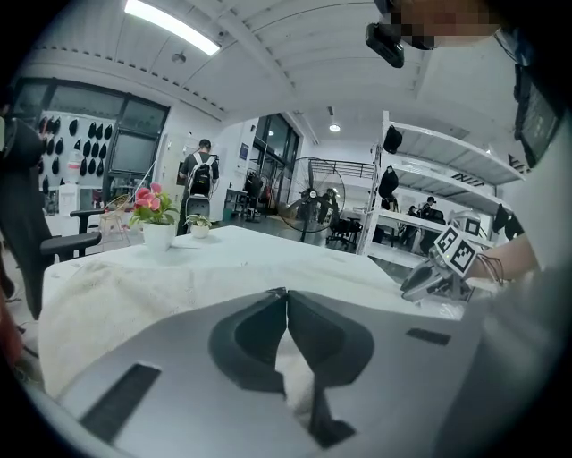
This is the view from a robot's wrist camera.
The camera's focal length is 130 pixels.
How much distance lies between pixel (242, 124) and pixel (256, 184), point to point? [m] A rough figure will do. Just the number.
1.77
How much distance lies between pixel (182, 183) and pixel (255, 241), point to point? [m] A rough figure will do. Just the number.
2.41
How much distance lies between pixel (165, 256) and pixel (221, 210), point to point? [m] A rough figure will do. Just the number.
2.88
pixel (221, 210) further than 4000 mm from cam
no
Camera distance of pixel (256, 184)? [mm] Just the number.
3808
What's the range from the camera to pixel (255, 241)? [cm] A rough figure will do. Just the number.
52
